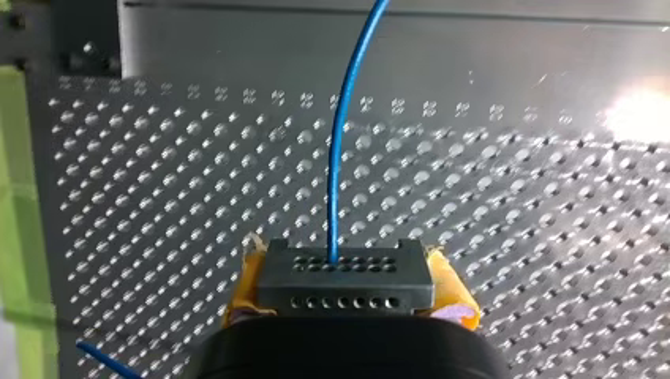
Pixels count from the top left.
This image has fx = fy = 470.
How much distance separates the camera from the spot at <552, 21>, in cm? Just the number. 27.3
Quick one: depth of the spot at <130, 48>, in cm? Just the number. 32.6
distance camera the spot at <233, 152>
Use cm. Just the number. 33.2
Depth estimate for the spot at <397, 89>, please. Use cm. Just the number. 30.0
What's the depth to the spot at <357, 163>, in cm? Just the number. 31.7
What's the 3D distance the spot at <523, 285> to the spot at <233, 152>, in cm? Just the number. 21.6
How far would I have to move to get from the spot at <552, 21> to the spot at <130, 48> in a straight line, in cm? Just the number. 26.9
